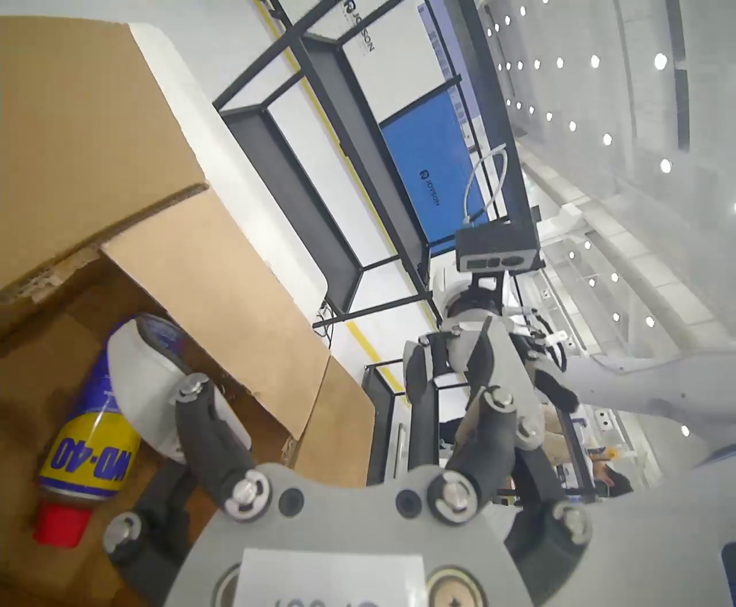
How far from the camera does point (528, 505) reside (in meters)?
0.07

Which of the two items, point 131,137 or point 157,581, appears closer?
point 157,581

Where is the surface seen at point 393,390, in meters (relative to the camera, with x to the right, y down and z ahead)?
(0.333, 0.662, 2.217)

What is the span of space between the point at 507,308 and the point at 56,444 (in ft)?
1.48

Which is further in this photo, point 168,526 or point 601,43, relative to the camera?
point 601,43

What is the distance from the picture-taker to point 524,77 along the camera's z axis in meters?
4.38

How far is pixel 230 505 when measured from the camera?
54mm

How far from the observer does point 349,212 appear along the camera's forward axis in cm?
271.2

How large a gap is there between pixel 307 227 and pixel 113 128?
3.028 feet

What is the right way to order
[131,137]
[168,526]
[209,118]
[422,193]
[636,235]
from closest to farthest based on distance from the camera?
[168,526], [131,137], [209,118], [422,193], [636,235]

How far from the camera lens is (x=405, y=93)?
2.25m

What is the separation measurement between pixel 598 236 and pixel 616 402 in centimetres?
530.8

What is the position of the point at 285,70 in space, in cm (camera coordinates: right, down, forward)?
(-55.0, -197.8, 219.0)

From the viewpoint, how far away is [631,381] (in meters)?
0.36

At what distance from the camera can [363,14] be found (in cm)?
198.3

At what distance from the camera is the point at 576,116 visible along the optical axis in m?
3.95

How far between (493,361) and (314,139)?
9.268 ft

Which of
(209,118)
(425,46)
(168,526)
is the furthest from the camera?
(425,46)

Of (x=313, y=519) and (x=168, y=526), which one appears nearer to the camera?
(x=313, y=519)

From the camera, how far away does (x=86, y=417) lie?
0.20m

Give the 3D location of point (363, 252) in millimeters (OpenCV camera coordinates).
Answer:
(120, -567, 2772)

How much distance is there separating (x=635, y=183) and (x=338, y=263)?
16.717 feet

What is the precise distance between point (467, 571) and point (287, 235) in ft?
2.05
